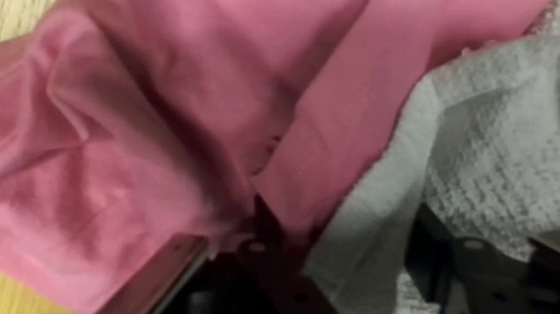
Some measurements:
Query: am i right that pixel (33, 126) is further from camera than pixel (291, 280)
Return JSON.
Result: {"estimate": true}
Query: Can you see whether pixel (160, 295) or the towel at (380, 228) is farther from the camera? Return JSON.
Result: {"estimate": "towel at (380, 228)"}
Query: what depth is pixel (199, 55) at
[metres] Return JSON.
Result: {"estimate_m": 0.158}
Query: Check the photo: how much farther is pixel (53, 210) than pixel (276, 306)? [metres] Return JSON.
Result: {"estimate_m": 0.065}
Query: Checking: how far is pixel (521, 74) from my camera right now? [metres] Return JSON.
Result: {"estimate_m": 0.143}
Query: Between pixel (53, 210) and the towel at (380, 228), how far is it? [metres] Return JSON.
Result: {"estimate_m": 0.110}
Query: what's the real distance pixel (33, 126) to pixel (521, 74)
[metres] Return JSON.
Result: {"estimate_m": 0.152}
